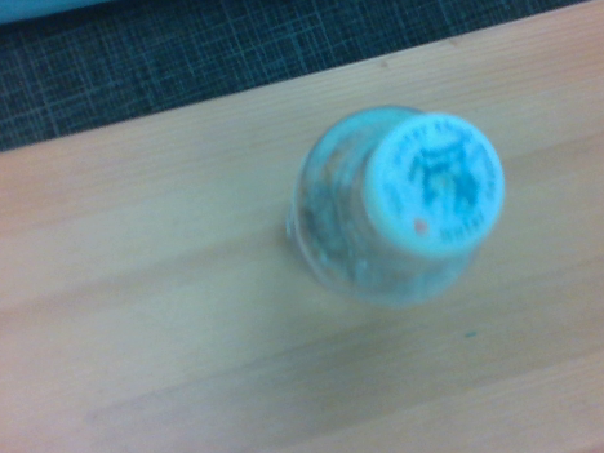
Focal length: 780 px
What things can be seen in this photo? A clear bottle with a light-blue cap, a pale wooden surface, a dark woven-looking surface and part of something blue.
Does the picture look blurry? Yes, the picture looks blurry.
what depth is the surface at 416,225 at 214 mm
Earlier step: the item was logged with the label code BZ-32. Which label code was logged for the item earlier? BZ-32
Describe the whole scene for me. A clear bottle with a printed light-blue cap stands on a pale wooden surface, seen from above. Beyond the edge of the wood is a dark, woven-looking surface, with a bit of something blue in the top left corner.
